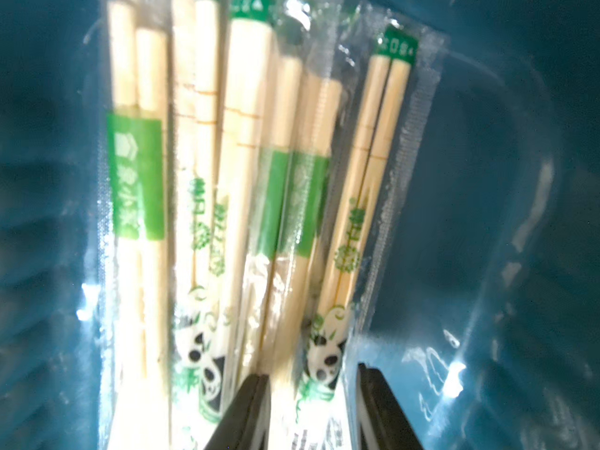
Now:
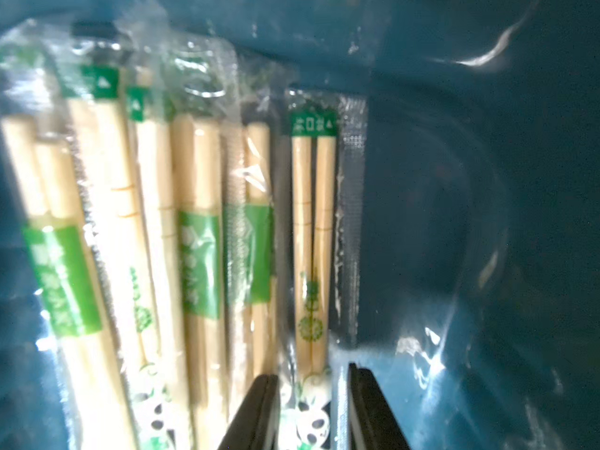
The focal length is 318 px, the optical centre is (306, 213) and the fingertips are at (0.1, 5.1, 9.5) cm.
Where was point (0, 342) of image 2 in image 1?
[42, 261]
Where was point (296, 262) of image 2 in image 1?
[347, 187]
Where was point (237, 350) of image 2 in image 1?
[275, 300]
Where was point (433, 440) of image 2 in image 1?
[451, 428]
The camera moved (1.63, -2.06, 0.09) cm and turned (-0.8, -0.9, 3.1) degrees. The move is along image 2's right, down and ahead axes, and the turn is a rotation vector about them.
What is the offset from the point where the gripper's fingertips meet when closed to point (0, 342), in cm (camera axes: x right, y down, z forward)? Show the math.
Match in image 1: (42, 261)
Lens distortion: small
With the camera's turn undone = (42, 261) rotated by (0.8, 0.9, -3.1) degrees = (54, 270)
Parallax in y = 270 - 342 = -72 px
Pixels from centre = 270 - 213 = 57 px
Depth = (focal length · move down - pixels from centre · move ahead) / parallax = (318 · (-2.06) - 57 · 0.09) / (-72) = (-655.08 - 5.13) / (-72) = -660.21 / (-72) = 9.2 cm
Right of the camera ≈ -8.9 cm
Down from the camera ≈ 3.5 cm
From the fingertips = (right, down, depth) - fingertips = (-8.9, 3.5, 9.2) - (0.1, 5.1, 9.5) = (-9.0, -1.6, -0.3) cm
Between the fingers? no
